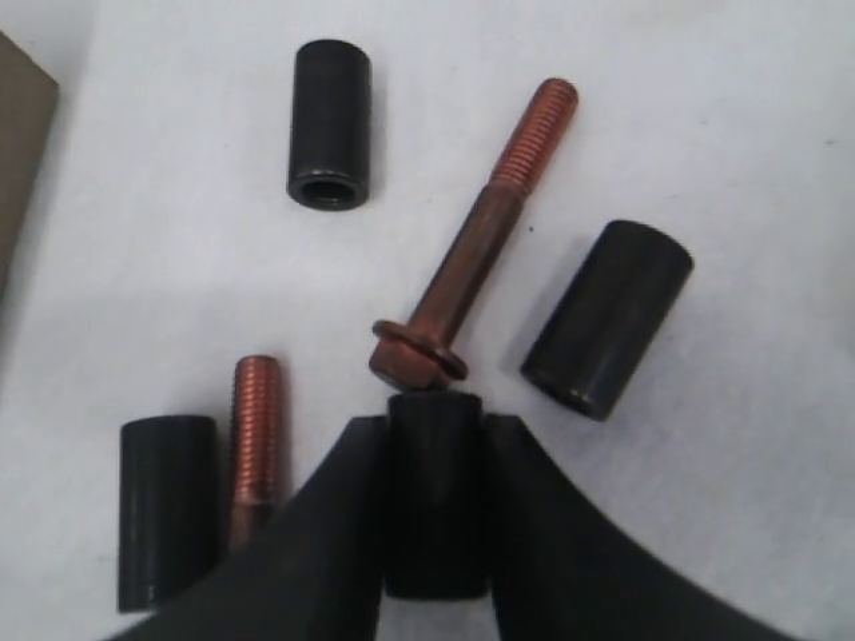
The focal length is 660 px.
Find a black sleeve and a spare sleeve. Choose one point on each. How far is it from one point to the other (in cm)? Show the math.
Black sleeve: pixel (434, 514), depth ≈ 10.5 cm
Spare sleeve: pixel (607, 317), depth ≈ 11.3 cm
Gap in the image plane ≈ 4.3 cm
Depth gap = 11.3 - 10.5 = 0.8 cm
Distance = √(gap in the image plane² + depth gap²) = √(4.3² + 0.8²) = 4.4 cm
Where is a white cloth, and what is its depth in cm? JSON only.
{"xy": [748, 160], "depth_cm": 13.0}
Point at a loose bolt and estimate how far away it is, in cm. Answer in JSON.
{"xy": [469, 255], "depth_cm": 12.4}
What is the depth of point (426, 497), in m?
0.11
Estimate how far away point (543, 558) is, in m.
0.07
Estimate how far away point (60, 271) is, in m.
0.15
